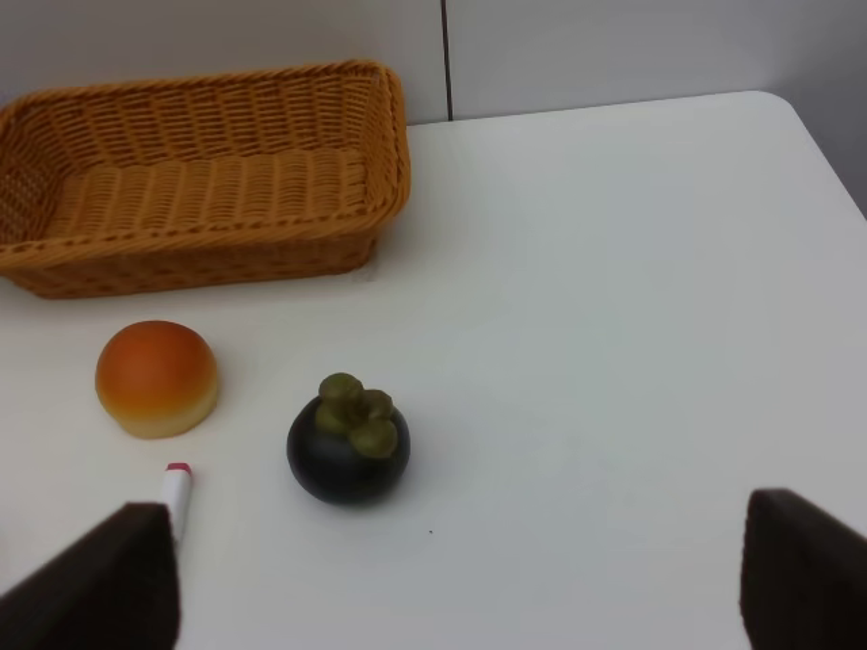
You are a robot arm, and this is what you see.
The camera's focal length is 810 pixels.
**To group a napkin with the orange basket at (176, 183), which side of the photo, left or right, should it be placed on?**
left

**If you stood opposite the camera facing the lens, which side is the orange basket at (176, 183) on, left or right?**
right

